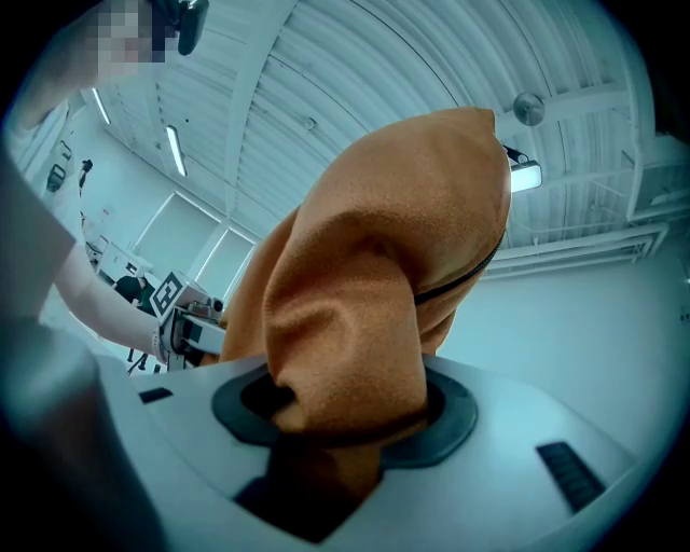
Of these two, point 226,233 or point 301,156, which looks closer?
point 301,156

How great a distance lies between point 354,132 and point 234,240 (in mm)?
3762

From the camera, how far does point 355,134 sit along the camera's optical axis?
1.250 m

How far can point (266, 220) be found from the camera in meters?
3.257

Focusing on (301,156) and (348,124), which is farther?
(301,156)

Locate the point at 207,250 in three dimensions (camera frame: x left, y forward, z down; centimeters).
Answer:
(326.3, 314.4, -45.0)

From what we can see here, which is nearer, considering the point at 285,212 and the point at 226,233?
the point at 285,212

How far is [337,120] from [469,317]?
8.562 ft

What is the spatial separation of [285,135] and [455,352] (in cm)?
317.9

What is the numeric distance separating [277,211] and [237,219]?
1384 mm

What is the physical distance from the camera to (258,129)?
4.614ft

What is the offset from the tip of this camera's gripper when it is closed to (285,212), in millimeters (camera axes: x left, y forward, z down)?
(1106, 2683, -1095)

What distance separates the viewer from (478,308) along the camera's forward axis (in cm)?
168.4

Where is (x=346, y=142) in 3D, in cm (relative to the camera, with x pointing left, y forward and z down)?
(-0.7, 135.3, -124.1)

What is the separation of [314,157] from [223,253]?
329.6cm

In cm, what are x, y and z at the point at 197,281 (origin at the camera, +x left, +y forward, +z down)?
(340.2, 297.0, 28.1)

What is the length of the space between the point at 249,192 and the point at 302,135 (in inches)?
68.74

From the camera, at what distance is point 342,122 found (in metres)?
1.176

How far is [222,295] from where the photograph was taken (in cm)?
329.8

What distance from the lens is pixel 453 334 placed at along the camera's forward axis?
1759 millimetres

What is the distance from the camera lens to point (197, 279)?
297.8 centimetres

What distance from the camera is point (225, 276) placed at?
340.0cm

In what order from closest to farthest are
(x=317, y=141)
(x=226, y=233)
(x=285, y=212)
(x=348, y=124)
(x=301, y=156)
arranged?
(x=348, y=124) < (x=317, y=141) < (x=301, y=156) < (x=285, y=212) < (x=226, y=233)

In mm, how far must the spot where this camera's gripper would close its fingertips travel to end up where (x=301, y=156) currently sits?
2124

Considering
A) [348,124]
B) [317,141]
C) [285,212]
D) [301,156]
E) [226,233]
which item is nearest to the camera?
[348,124]
